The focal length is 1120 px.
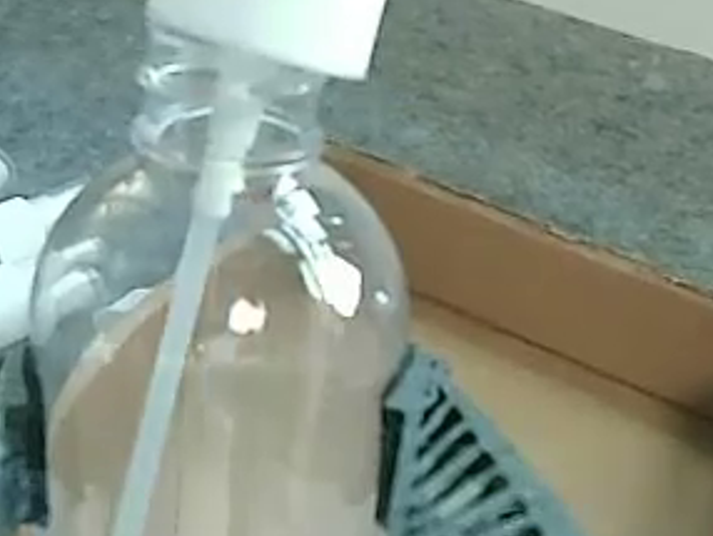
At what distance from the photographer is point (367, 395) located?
0.375ft

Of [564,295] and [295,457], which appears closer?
[295,457]

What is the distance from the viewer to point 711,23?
461 mm

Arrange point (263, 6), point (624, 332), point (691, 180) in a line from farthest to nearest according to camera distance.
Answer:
point (691, 180) → point (624, 332) → point (263, 6)

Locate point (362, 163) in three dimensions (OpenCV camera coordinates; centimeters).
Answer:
(0.2, -3.1, 32.8)

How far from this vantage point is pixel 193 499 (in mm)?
112

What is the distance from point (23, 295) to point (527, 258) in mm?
141

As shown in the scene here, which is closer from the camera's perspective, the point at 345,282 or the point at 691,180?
the point at 345,282

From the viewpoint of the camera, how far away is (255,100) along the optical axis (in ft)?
0.335

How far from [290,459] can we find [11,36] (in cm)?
35.6

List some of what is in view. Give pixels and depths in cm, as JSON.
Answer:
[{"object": "upright bottle", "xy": [218, 317], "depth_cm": 10.7}]

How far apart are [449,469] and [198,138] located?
0.126ft

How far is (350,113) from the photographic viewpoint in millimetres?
414

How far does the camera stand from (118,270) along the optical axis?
0.109 meters

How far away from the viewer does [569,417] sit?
0.322m

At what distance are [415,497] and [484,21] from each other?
0.391 m

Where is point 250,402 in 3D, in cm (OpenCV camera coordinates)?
(-1.0, 1.3, 10.9)

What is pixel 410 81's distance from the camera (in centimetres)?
43.5
